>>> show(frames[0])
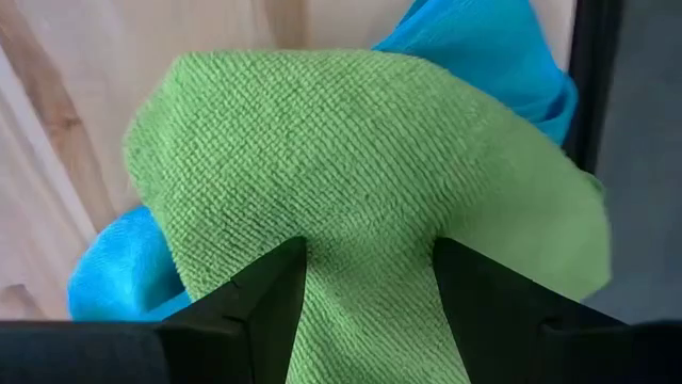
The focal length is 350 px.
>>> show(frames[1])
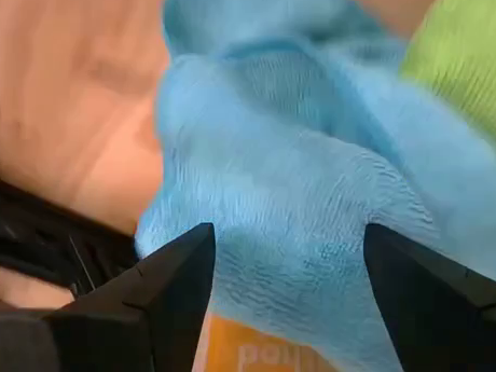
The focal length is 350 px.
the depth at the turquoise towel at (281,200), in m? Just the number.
0.113
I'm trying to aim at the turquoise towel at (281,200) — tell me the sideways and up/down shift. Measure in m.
0.004 to the left; 0.011 up
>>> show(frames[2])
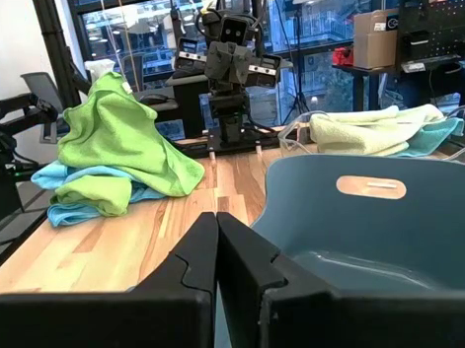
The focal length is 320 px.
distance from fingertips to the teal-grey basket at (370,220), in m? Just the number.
0.283
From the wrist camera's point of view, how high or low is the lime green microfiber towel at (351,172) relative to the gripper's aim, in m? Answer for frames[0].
0.027 up
